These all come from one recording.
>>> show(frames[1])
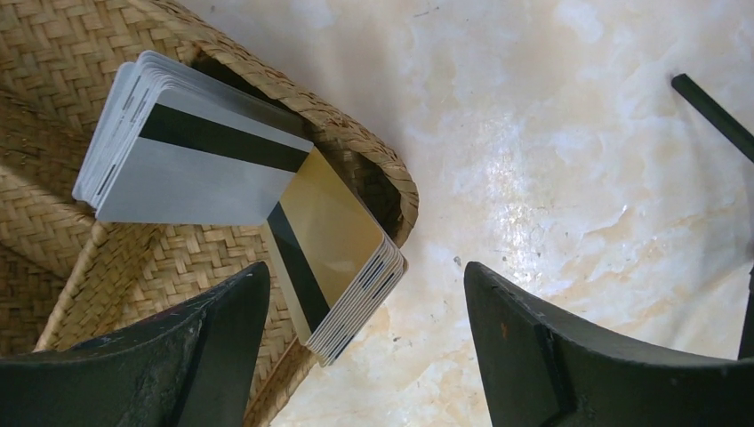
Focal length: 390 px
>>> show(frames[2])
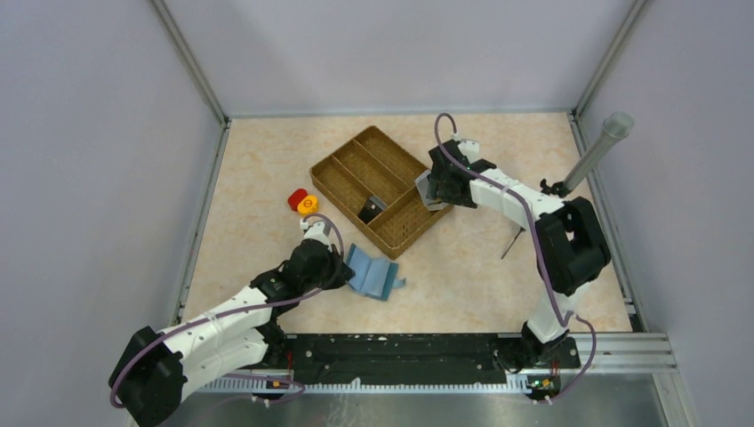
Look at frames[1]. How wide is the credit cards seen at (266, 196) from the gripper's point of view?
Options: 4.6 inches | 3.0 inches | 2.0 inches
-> 3.0 inches
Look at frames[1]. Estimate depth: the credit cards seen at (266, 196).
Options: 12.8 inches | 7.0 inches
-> 7.0 inches
